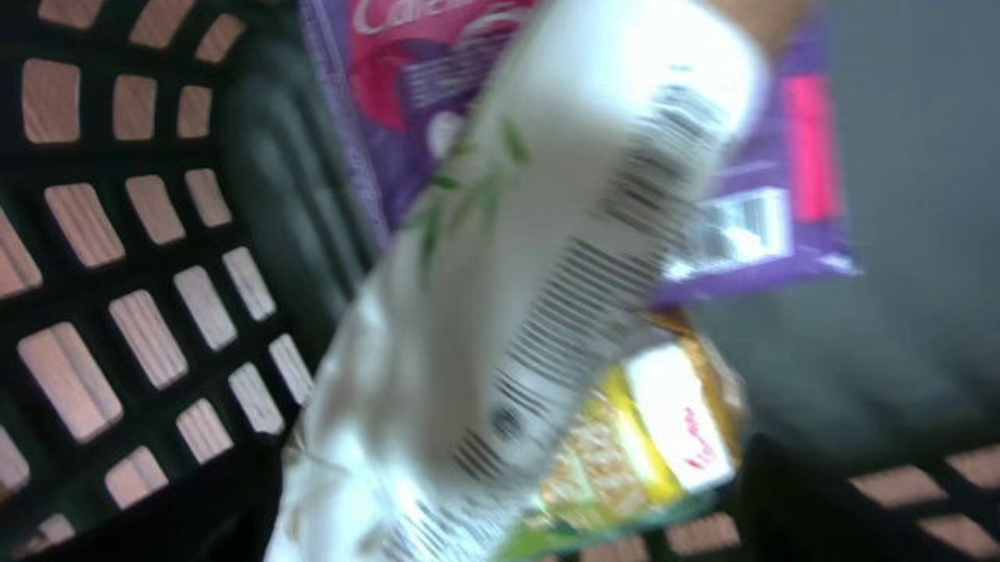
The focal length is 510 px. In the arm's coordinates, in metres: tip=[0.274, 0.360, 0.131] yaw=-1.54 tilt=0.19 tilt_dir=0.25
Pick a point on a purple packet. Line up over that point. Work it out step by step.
Purple packet: pixel (403, 53)
Spot straight below the gripper: (498, 453)
Error right in the image ≈ -0.028 m
Error up in the image ≈ 0.080 m
Image right, in the arm's axes = (cos(yaw), sin(yaw)) = (cos(-1.54), sin(-1.54)) = (0.031, -1.000)
Image up, in the arm's axes = (-sin(yaw), cos(yaw)) = (1.000, 0.031)
Move = error right × image right + error up × image up = -0.028 × (0.031, -1.000) + 0.080 × (1.000, 0.031) = (0.079, 0.030) m
New position = tip + move = (0.274, 0.360) + (0.079, 0.030) = (0.353, 0.390) m
Length of the move = √(0.079² + 0.030²) = 0.085 m
Lined up before the move (within 0.02 m)? 0.085 ≥ 0.02, so no
